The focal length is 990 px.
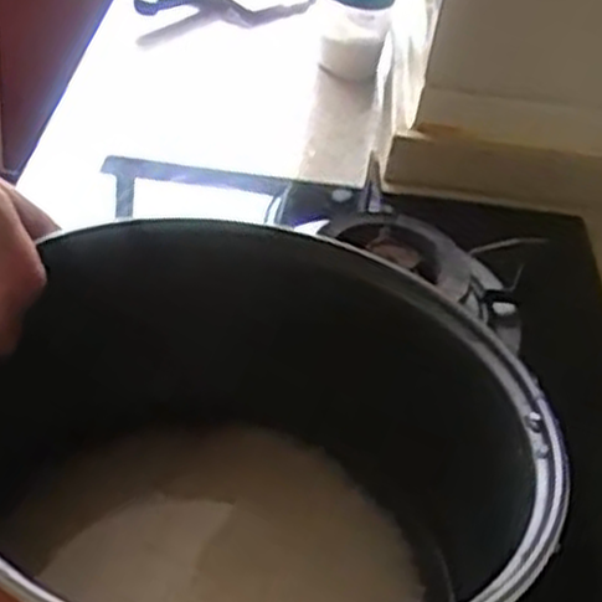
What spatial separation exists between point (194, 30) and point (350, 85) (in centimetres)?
19.2

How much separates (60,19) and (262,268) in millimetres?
1399

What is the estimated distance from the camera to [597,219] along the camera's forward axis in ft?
2.941

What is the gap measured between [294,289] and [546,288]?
0.356 metres

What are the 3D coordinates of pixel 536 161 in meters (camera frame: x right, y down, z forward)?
(0.202, -0.121, 0.864)

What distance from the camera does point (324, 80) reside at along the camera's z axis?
40.24 inches

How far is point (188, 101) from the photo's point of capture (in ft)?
3.620

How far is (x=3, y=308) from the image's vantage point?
321 mm

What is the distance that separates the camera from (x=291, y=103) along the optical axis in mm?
1054

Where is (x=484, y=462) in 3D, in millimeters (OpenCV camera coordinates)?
(70, 61, 393)

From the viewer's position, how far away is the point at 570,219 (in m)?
0.853

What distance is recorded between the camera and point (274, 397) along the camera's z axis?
16.66 inches

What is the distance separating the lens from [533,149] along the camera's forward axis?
33.96 inches

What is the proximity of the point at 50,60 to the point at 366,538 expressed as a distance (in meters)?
1.497

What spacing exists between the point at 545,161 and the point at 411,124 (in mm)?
120

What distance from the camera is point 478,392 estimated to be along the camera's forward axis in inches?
15.06

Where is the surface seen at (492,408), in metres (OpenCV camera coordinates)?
(0.071, 0.040, 0.384)
